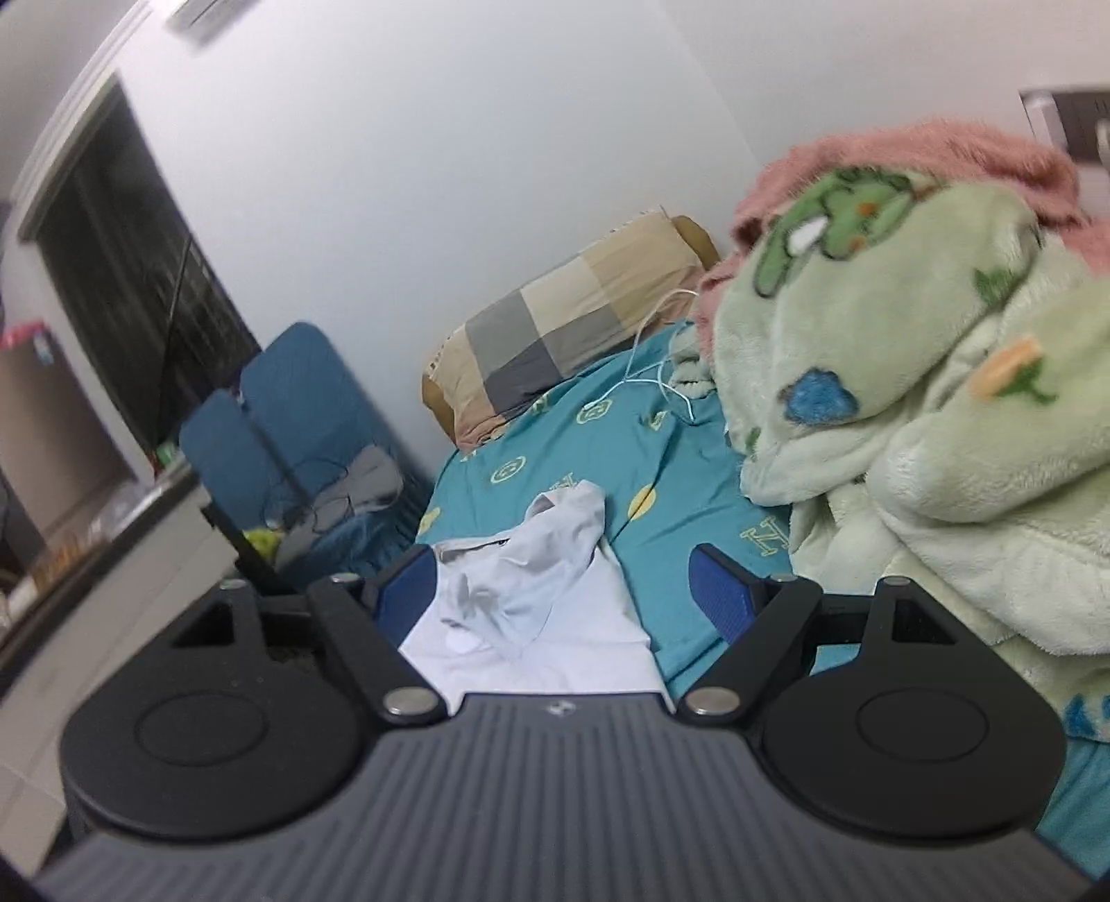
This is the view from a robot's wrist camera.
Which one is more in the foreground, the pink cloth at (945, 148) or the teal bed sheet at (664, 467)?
The closer one is the pink cloth.
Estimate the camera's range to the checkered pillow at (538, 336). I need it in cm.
Roughly 115.1 centimetres.
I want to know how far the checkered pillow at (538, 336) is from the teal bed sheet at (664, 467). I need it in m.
They're about 0.592 metres apart.
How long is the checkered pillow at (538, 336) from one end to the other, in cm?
70.7 centimetres.
